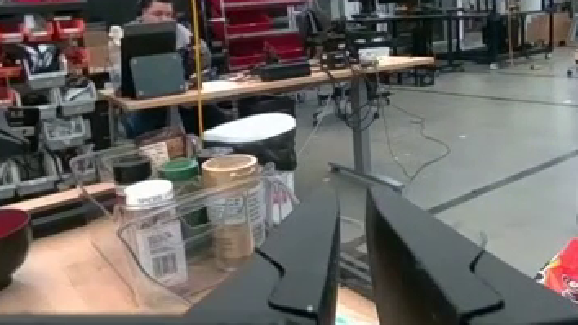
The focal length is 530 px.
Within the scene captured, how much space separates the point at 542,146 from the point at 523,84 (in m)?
2.053

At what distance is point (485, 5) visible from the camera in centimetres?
541.7

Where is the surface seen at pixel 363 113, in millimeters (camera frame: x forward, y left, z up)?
(3214, -454, 303)

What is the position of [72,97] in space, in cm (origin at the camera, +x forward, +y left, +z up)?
(225.5, 92.5, 28.2)

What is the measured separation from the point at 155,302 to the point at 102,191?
0.342 meters

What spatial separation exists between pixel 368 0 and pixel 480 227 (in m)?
3.393

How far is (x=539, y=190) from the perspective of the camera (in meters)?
2.911

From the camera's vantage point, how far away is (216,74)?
302.0cm

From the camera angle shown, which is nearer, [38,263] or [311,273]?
[311,273]

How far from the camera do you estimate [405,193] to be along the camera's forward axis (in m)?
3.079

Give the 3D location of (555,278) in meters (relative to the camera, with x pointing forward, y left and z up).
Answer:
(0.257, -0.129, -0.055)

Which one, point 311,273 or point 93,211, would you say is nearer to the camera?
point 311,273

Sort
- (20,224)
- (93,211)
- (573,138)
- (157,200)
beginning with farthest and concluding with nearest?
(573,138), (93,211), (20,224), (157,200)

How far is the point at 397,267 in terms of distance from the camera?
84 mm

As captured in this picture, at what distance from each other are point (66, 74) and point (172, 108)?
536mm

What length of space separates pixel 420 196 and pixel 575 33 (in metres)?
3.629

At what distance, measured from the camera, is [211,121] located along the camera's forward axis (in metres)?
2.825

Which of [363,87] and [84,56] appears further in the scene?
[363,87]

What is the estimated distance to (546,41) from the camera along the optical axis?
5.530 m

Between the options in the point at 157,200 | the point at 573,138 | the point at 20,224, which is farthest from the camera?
the point at 573,138

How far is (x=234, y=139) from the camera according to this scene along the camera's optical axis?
230.2cm

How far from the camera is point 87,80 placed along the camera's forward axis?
2.344m

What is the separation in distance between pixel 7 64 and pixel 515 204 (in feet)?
8.181
